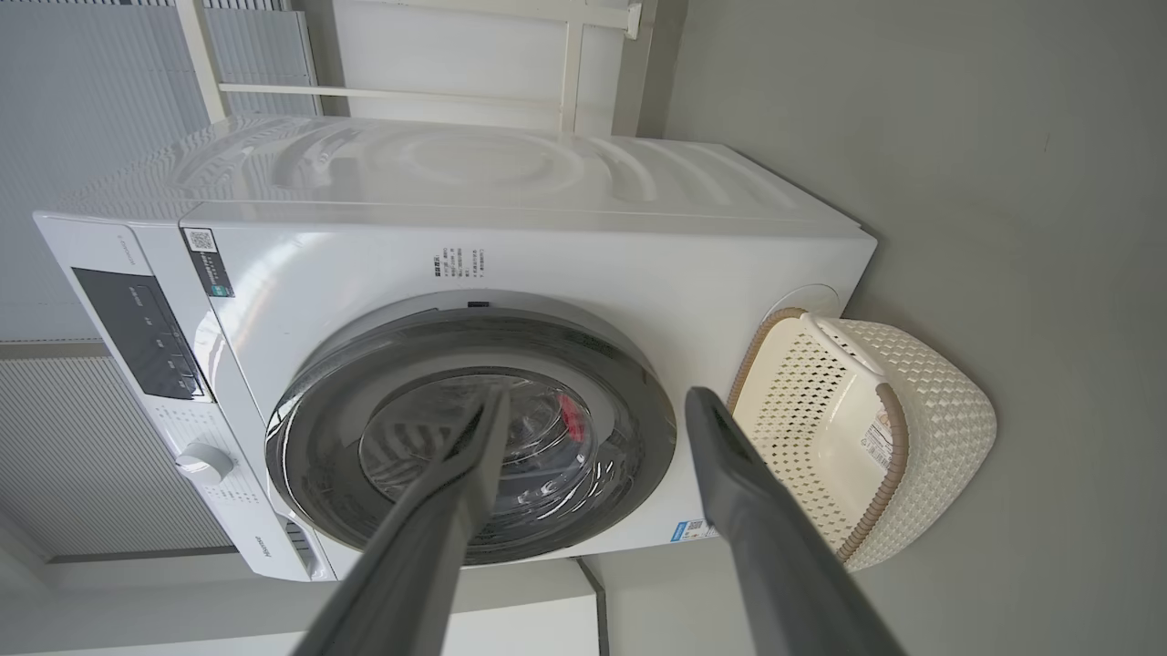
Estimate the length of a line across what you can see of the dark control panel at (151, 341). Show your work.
Actual size ≈ 14.7 cm
Edges: (112, 271), (183, 399)
Apparent size = √((183 − 112)² + (399 − 271)²) = 146 px
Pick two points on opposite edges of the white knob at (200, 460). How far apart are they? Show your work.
Actual size ≈ 5.5 cm
Edges: (186, 447), (222, 480)
Apparent size = √((222 − 186)² + (480 − 447)²) = 49 px
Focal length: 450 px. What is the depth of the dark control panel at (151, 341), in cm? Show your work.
Distance from the camera = focal length × actual size / apparent size = 450 × 14.7 / 146 = 45.3 cm
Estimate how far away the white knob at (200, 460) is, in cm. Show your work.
Distance from the camera = focal length × actual size / apparent size = 450 × 5.5 / 49 = 50.5 cm
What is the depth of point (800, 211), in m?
0.555
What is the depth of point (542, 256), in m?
0.444
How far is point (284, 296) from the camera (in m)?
0.422
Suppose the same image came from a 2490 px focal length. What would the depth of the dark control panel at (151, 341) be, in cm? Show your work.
Distance from the camera = focal length × actual size / apparent size = 2490 × 14.7 / 146 = 250.7 cm
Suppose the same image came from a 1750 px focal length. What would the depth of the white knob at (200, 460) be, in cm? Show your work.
Distance from the camera = focal length × actual size / apparent size = 1750 × 5.5 / 49 = 196.4 cm
